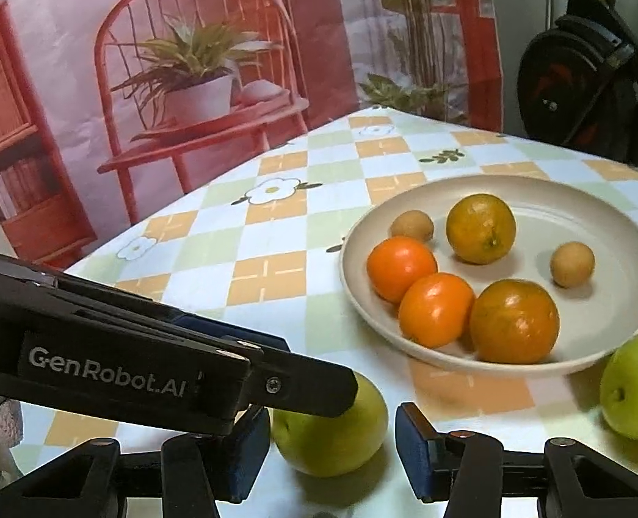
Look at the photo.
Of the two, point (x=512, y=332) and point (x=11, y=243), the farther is point (x=11, y=243).
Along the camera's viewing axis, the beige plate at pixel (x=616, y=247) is 25.2 cm out.
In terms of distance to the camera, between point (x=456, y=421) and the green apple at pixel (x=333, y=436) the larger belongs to point (x=456, y=421).
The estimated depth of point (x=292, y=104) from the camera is 94.9 cm.
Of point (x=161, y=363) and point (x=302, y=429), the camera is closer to point (x=161, y=363).
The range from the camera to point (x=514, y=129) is 137.9 cm.
